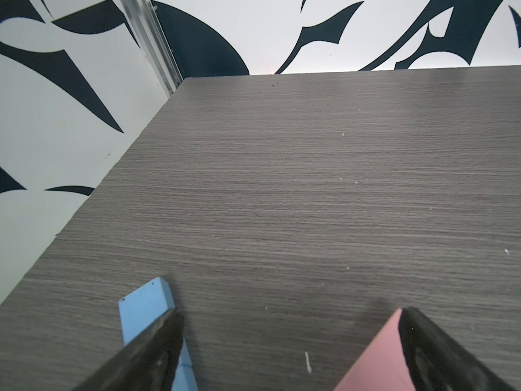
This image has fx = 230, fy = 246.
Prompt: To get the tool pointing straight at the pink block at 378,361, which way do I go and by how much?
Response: Right: 5.2 centimeters, down: 5.1 centimeters

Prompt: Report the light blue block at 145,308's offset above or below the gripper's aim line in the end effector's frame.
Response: Down: 4.1 centimeters

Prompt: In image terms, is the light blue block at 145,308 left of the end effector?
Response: Yes

